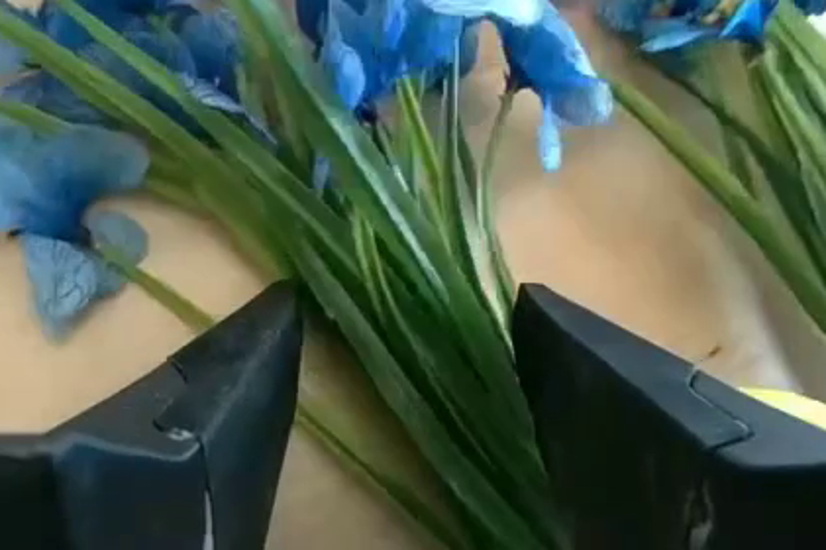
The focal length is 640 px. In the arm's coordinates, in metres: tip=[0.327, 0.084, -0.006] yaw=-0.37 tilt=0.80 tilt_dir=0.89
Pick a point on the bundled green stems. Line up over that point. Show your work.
Bundled green stems: pixel (422, 275)
Where the gripper would land: (388, 313)
Gap right in the image: about 0.000 m
Gap up in the image: about 0.003 m
Image right, in the arm's axes = (cos(yaw), sin(yaw)) = (cos(-0.37), sin(-0.37)) = (0.932, -0.362)
Image up, in the arm's axes = (-sin(yaw), cos(yaw)) = (0.362, 0.932)
Move = gap right * image right + gap up * image up = 0.000 * (0.932, -0.362) + 0.003 * (0.362, 0.932) = (0.001, 0.003) m
Goal = tip + move = (0.327, 0.084) + (0.001, 0.003) = (0.328, 0.087) m
Distance to move = sqrt(0.001^2 + 0.003^2) = 0.003 m
Already lined up (within 0.02 m)? 0.003 < 0.02, so yes
